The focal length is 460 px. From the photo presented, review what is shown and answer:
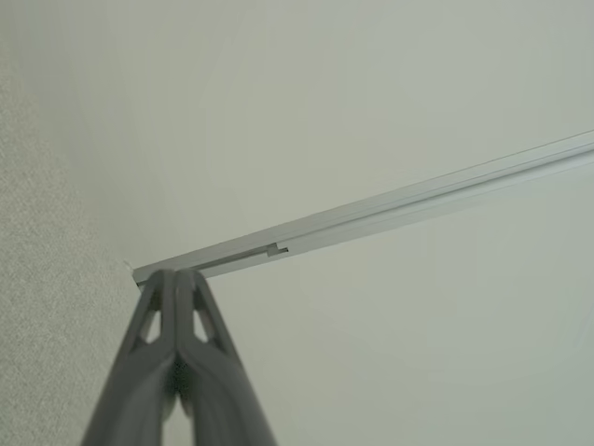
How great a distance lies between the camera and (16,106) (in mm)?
306

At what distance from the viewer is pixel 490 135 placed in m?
0.726

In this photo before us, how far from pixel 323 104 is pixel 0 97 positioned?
1.529 ft

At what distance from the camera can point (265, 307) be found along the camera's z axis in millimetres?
821

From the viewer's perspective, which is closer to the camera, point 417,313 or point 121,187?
point 121,187

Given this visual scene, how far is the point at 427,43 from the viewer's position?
66.7 centimetres

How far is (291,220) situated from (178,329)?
0.665m

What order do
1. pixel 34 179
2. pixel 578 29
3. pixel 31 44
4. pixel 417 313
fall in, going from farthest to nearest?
pixel 417 313, pixel 578 29, pixel 31 44, pixel 34 179

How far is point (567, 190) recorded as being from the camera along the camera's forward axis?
2.548 feet

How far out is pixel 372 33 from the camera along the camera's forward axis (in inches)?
25.73

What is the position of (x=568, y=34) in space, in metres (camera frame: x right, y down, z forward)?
(0.339, -0.240, 0.683)

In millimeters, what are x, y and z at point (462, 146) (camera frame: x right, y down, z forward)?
(228, -108, 727)

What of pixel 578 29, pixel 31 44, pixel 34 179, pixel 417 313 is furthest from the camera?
pixel 417 313

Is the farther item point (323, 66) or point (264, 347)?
point (264, 347)

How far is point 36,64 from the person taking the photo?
24.11 inches

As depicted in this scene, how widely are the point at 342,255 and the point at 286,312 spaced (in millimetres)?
143

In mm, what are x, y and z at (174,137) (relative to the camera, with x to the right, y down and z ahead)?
(-181, -130, 677)

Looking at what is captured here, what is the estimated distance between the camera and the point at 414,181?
74.2cm

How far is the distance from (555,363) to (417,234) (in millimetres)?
365

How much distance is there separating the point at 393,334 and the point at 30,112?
2.320ft

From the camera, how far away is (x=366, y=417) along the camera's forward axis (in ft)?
3.067

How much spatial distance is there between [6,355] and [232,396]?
20.6 centimetres

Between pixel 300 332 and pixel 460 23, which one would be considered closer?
pixel 460 23
